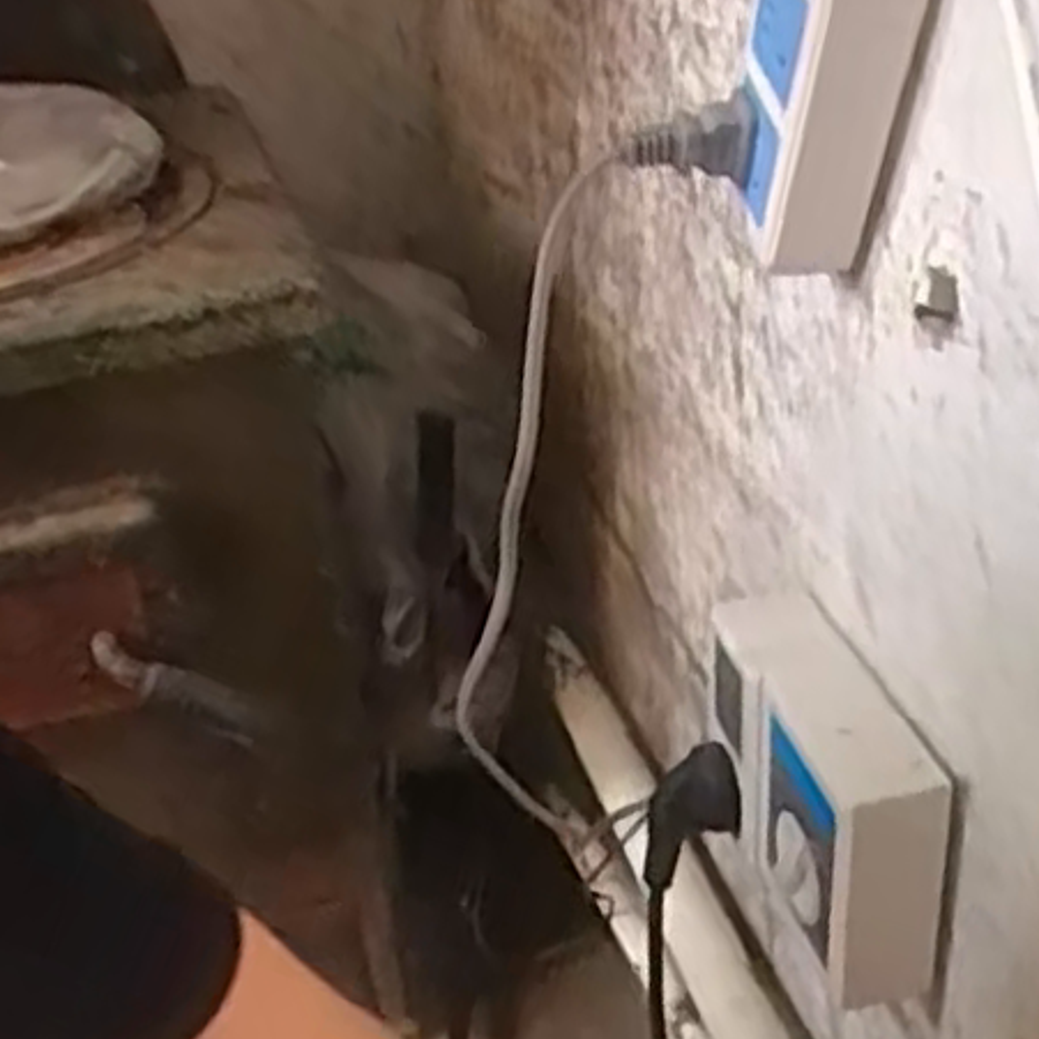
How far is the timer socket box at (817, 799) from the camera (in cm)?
52.8
